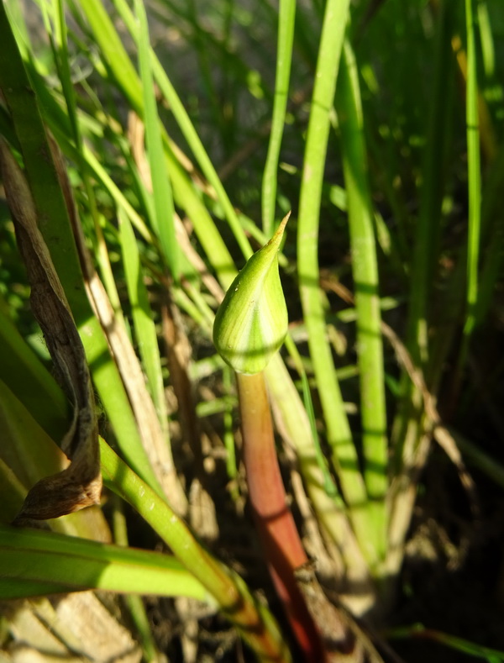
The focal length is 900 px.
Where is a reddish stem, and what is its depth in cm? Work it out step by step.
Location: (275, 509)
Opposite edges: (244, 376), (307, 660)
Size in the image = sqrt((307 - 244)**2 + (660 - 376)**2) = 291 px
Real size ~ 6.6 cm
Distance = focal length * real size / size in the image = 900 * 6.6 / 291 = 20.4 cm
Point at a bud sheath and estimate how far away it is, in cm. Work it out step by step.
Location: (254, 312)
Opposite edges: (238, 372), (289, 213)
Size in the image = sqrt((289 - 238)**2 + (372 - 213)**2) = 167 px
Real size ~ 2.9 cm
Distance = focal length * real size / size in the image = 900 * 2.9 / 167 = 15.6 cm
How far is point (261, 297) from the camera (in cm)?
15.4
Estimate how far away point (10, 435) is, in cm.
18.2
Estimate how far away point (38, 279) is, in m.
0.166
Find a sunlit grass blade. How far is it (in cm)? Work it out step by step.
Location: (365, 298)
Opposite edges: (349, 46), (382, 559)
Size in the image = sqrt((382 - 349)**2 + (559 - 46)**2) = 514 px
Real size ~ 12.5 cm
Distance = focal length * real size / size in the image = 900 * 12.5 / 514 = 21.9 cm
